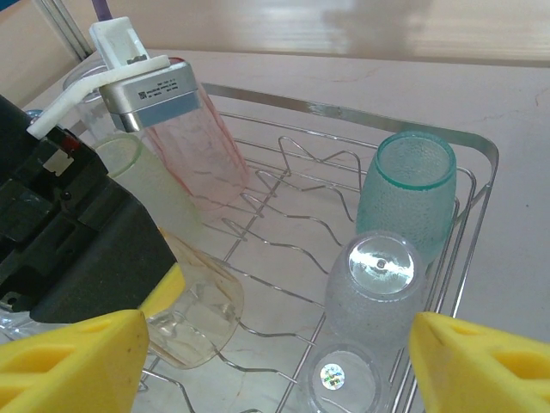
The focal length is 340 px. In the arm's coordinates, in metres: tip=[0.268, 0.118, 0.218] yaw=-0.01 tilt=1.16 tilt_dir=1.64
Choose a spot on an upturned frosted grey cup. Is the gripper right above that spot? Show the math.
Upturned frosted grey cup: pixel (374, 288)
Where the gripper would land: (314, 401)
Offset right in the image ≈ 0.040 m
Offset up in the image ≈ 0.057 m
Image right, in the arm's axes = (cos(yaw), sin(yaw)) = (cos(-0.01), sin(-0.01)) = (1.000, -0.010)
Image up, in the arm's axes = (-sin(yaw), cos(yaw)) = (0.010, 1.000)
Move = offset right × image right + offset up × image up = 0.040 × (1.000, -0.010) + 0.057 × (0.010, 1.000) = (0.041, 0.057) m
New position = tip + move = (0.268, 0.118) + (0.041, 0.057) = (0.309, 0.175) m
Length of the move = √(0.041² + 0.057²) = 0.070 m
Lined up (within 0.02 m)? 0.070 ≥ 0.02, so no
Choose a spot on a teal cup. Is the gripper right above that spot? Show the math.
Teal cup: pixel (408, 194)
Where the gripper would land: (314, 401)
Offset right in the image ≈ 0.072 m
Offset up in the image ≈ 0.116 m
Image right, in the arm's axes = (cos(yaw), sin(yaw)) = (cos(-0.01), sin(-0.01)) = (1.000, -0.010)
Image up, in the arm's axes = (-sin(yaw), cos(yaw)) = (0.010, 1.000)
Move = offset right × image right + offset up × image up = 0.072 × (1.000, -0.010) + 0.116 × (0.010, 1.000) = (0.073, 0.115) m
New position = tip + move = (0.268, 0.118) + (0.073, 0.115) = (0.341, 0.233) m
Length of the move = √(0.073² + 0.115²) = 0.136 m
Lined up (within 0.02 m)? 0.136 ≥ 0.02, so no
